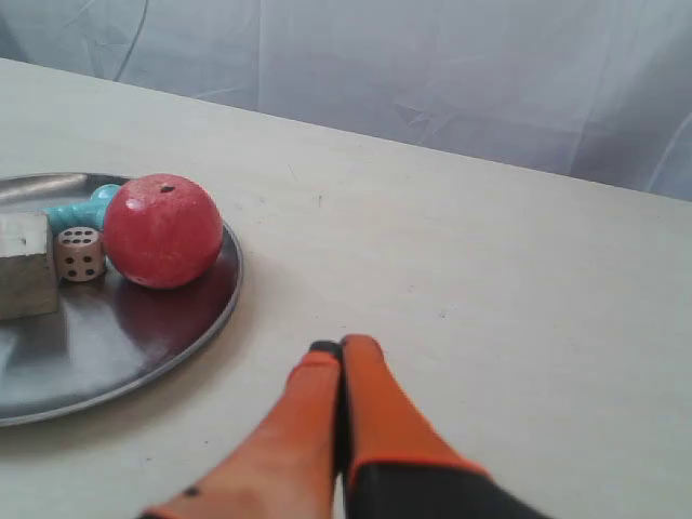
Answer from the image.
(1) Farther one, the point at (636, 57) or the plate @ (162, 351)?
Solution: The point at (636, 57).
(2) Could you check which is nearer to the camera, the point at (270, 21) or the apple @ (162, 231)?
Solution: The apple @ (162, 231).
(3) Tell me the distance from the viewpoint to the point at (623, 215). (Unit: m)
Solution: 0.591m.
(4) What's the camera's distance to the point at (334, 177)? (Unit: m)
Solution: 0.574m.
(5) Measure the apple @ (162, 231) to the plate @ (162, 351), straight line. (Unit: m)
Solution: 0.077m.
